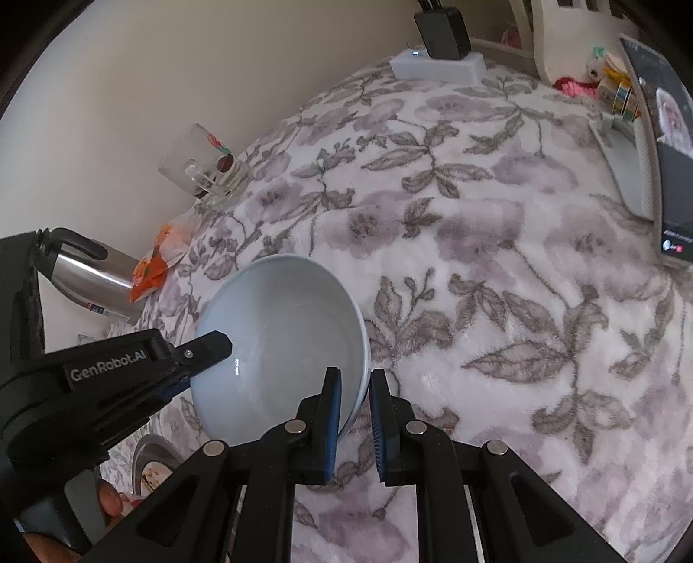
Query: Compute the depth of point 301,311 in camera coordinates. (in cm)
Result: 15.4
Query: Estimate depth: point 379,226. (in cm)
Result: 19.0
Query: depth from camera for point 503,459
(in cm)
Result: 5.6
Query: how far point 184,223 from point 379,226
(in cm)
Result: 32.2
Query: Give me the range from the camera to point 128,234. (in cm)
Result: 40.2
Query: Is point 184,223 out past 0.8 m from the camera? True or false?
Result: False.
